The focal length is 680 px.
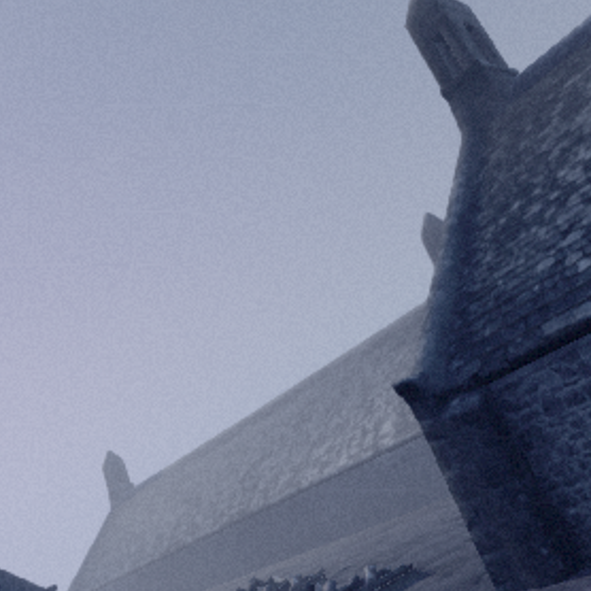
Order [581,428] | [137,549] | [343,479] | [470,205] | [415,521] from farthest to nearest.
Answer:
[137,549], [343,479], [415,521], [470,205], [581,428]

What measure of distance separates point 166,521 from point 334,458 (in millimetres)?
19938

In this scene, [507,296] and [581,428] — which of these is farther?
[507,296]

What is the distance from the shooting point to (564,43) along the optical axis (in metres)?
15.1

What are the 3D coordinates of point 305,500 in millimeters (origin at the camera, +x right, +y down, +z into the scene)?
(576, 10523, 37843)

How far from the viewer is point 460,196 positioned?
1436 centimetres

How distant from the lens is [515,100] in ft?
50.3

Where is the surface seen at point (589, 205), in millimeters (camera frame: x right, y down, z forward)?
(4676, -1474, 10580)

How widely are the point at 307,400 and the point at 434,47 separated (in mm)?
30284

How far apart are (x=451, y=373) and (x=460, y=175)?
562 centimetres

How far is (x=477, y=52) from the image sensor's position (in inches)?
644

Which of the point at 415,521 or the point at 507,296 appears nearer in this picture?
the point at 507,296

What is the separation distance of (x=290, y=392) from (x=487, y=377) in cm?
3733

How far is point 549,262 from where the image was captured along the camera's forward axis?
34.8ft

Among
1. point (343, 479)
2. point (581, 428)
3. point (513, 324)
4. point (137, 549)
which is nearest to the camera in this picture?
point (581, 428)

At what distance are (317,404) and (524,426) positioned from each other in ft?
106

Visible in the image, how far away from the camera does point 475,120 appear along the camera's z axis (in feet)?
53.0

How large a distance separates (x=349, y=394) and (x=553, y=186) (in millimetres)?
28657

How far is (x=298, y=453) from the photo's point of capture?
133 feet

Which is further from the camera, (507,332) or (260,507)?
(260,507)

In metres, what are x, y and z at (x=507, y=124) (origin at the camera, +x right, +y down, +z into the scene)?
(4.82, -3.93, 14.94)

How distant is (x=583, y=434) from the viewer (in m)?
9.63

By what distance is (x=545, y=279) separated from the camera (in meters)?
10.5
